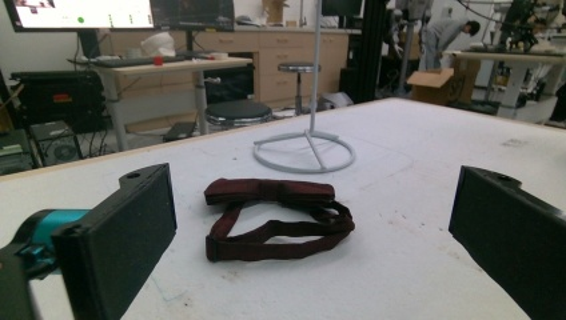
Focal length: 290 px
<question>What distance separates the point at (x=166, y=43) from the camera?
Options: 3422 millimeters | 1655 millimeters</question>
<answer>1655 millimeters</answer>
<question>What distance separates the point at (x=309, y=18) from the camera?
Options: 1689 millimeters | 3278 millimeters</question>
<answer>3278 millimeters</answer>
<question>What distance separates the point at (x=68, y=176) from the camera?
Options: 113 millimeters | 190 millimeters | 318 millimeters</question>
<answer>318 millimeters</answer>
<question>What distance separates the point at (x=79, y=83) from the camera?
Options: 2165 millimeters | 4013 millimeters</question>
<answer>2165 millimeters</answer>
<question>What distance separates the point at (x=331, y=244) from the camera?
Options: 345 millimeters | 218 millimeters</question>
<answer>218 millimeters</answer>
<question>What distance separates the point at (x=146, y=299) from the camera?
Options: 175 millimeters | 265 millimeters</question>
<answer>175 millimeters</answer>
